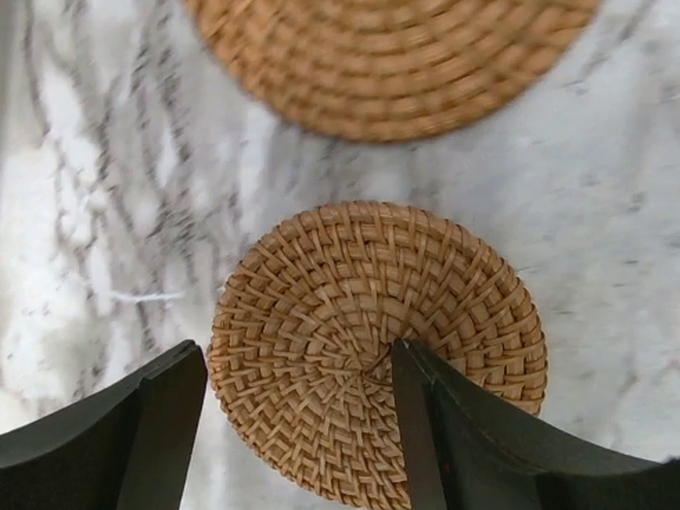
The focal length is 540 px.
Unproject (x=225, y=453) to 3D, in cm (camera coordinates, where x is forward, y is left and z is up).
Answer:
(18.3, 4.0, -6.9)

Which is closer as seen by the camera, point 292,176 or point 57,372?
point 292,176

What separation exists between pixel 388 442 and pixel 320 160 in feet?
0.27

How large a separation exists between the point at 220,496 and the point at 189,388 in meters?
0.08

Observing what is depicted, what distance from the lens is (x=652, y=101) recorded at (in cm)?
12.8

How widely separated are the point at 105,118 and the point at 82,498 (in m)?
0.12

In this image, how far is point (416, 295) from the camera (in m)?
0.14

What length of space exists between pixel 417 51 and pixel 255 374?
0.310 feet

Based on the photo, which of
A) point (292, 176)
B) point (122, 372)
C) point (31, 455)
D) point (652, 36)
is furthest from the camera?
point (122, 372)

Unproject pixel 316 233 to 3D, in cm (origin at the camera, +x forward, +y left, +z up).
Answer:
(14.2, 0.6, 0.5)

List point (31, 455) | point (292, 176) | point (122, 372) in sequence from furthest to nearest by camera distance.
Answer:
point (122, 372) > point (292, 176) > point (31, 455)

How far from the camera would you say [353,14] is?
5.22 inches

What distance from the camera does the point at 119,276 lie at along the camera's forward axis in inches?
6.78

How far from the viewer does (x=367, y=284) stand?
144 millimetres

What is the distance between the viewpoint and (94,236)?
0.558 feet

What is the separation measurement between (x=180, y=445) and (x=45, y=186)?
9.9 centimetres

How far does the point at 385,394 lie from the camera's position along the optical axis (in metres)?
0.15

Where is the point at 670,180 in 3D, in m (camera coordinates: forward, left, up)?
(0.132, -0.079, 0.018)

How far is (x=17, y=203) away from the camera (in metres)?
0.17

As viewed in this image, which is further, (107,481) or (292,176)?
(292,176)

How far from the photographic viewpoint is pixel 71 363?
0.19 metres

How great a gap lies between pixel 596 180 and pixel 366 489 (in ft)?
0.35
